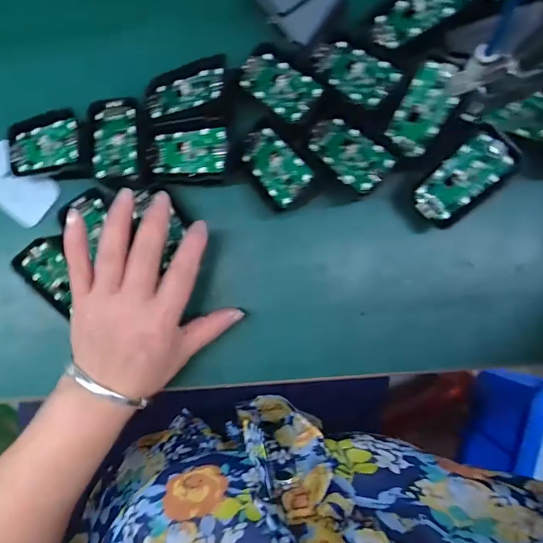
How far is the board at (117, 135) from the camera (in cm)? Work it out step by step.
Edge pixels: (113, 98), (117, 182)
Real span ≈ 6.4 cm
Span in the image = sqrt((117 - 113)^2 + (182 - 98)^2) = 84 px
Focal length ≈ 440 px
Depth = focal length * real span / span in the image = 440 * 6.4 / 84 = 33.5 cm
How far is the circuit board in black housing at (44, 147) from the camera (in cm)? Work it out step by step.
Edge pixels: (7, 141), (80, 141)
Real span ≈ 5.7 cm
Span in the image = 80 - 7 = 73 px
Depth = focal length * real span / span in the image = 440 * 5.7 / 73 = 34.4 cm
